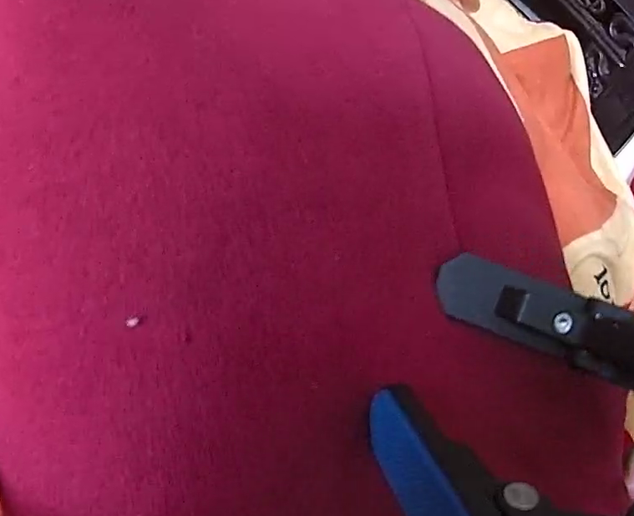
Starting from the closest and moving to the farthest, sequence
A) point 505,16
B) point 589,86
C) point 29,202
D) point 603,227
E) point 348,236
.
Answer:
point 29,202 → point 348,236 → point 603,227 → point 505,16 → point 589,86

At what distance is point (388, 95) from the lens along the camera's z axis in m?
0.140

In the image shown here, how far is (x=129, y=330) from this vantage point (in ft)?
0.285

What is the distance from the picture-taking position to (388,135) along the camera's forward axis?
0.447 feet

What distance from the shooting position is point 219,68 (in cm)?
10.7

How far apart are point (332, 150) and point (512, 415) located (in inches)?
3.71

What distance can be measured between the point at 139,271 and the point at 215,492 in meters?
0.045

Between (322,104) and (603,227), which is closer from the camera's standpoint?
(322,104)

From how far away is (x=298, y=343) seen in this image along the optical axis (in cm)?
10.6

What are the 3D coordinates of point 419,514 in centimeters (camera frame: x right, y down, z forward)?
(2.2, 4.8, 8.9)

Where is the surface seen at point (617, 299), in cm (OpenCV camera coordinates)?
(24.0, 3.2, 35.1)

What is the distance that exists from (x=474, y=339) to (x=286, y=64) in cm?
8.9

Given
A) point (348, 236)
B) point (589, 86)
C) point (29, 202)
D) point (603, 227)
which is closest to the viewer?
point (29, 202)

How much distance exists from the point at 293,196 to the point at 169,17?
5.0 centimetres

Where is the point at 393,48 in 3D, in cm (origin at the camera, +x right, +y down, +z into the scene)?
(2.7, -6.4, 15.0)

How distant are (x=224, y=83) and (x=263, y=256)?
0.039 metres

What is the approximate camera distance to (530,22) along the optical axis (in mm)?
517

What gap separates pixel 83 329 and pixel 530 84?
0.544 meters

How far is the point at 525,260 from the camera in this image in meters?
0.167

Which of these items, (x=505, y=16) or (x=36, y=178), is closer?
(x=36, y=178)

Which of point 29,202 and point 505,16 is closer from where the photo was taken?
point 29,202

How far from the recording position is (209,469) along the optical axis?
90mm

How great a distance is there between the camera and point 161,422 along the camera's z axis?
87 mm
